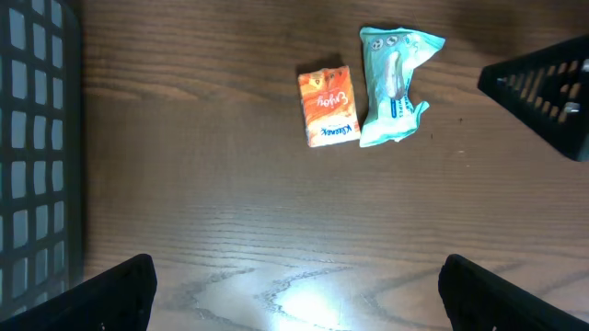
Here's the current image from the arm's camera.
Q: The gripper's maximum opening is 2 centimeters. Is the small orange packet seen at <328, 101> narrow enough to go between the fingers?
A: no
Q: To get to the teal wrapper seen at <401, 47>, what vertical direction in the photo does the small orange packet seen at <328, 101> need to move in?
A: up
